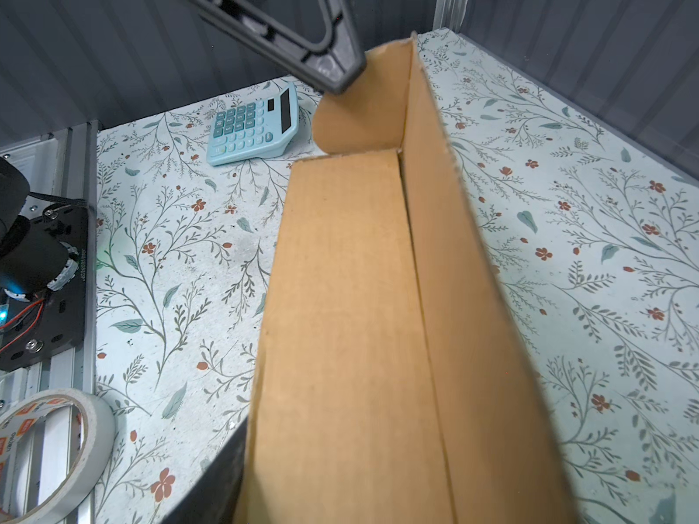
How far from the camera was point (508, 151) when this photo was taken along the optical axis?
0.41 meters

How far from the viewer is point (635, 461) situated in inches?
8.91

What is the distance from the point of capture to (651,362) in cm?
26.1

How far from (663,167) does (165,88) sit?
783 millimetres

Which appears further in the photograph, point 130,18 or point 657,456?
point 130,18

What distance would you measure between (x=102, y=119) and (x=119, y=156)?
13.5cm

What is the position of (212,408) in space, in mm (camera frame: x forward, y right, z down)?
(265, -122, 122)

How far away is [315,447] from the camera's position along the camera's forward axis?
0.07 metres

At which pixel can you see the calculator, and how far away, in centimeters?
(254,125), 44.3 centimeters

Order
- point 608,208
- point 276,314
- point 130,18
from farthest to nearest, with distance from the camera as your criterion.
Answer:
point 130,18
point 608,208
point 276,314

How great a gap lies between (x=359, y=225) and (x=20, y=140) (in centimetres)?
70.5

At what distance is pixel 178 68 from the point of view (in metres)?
0.52

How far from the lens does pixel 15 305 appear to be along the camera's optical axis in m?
0.31

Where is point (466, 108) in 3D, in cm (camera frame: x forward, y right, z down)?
(47.1, 19.0, -23.3)

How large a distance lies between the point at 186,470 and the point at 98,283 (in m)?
0.23

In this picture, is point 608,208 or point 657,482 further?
point 608,208

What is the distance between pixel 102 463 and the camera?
9.57 inches

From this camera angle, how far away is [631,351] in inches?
10.51
